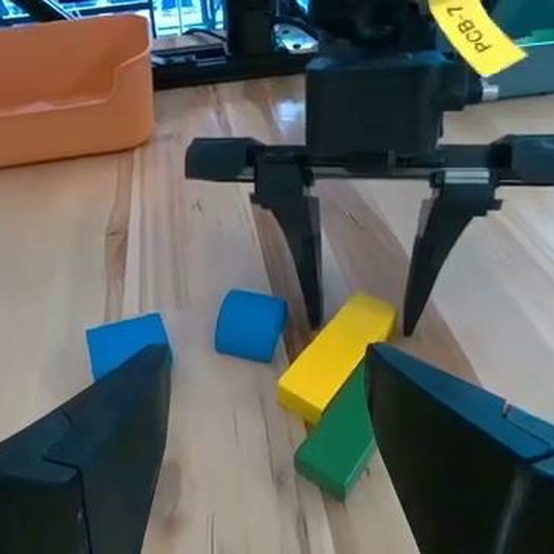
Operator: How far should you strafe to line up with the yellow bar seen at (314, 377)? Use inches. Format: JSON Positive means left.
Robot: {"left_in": -1.2}
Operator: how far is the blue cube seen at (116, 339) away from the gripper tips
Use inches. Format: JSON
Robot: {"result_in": 6.0}
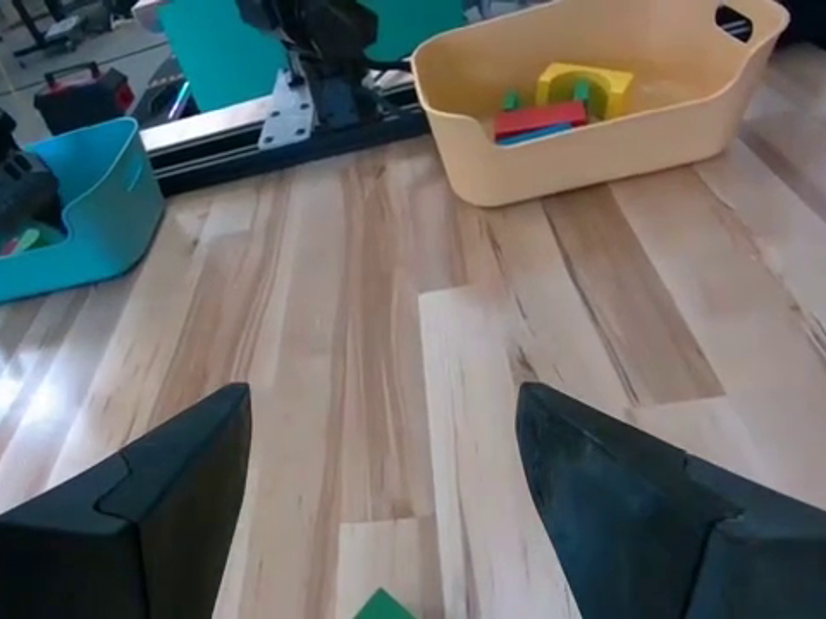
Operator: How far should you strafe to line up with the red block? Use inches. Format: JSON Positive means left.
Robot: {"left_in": -4.8}
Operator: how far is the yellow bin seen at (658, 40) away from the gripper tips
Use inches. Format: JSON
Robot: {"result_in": 17.0}
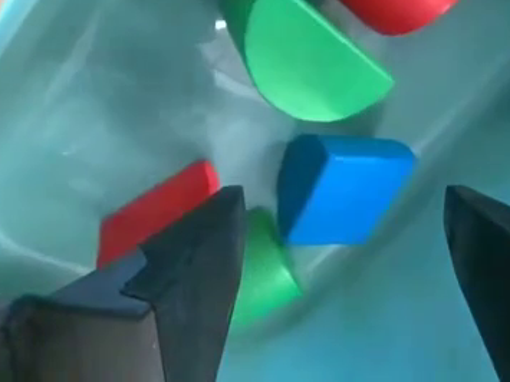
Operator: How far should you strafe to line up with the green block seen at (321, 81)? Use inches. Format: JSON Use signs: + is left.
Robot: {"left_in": 0.3}
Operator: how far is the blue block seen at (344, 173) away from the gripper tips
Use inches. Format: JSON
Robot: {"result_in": 1.0}
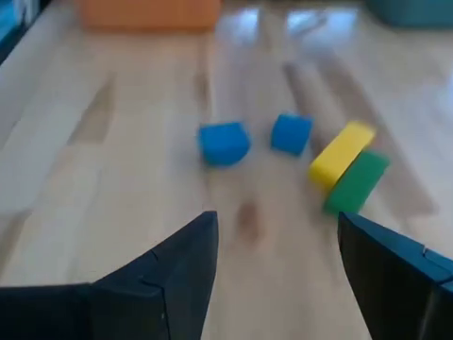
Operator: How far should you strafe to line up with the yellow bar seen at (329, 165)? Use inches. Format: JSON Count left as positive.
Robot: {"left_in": -2.0}
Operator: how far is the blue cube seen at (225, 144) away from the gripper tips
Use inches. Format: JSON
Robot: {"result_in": 5.7}
